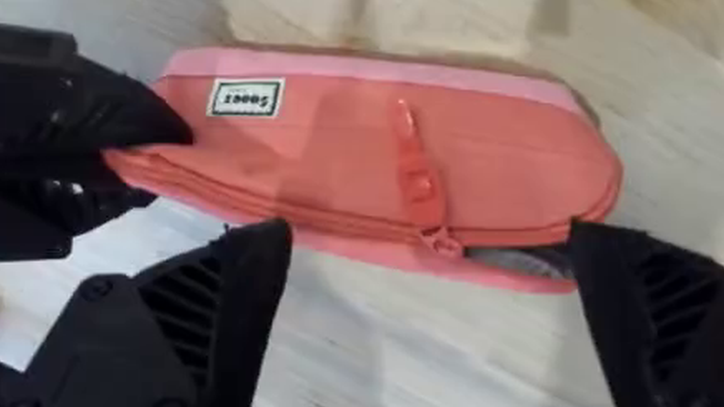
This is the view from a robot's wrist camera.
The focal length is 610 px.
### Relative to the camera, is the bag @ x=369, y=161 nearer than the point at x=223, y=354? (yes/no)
no

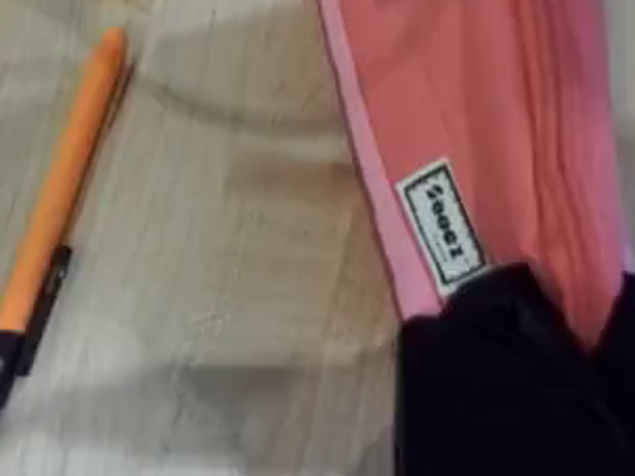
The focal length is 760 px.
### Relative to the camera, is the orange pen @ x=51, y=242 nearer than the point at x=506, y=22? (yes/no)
no

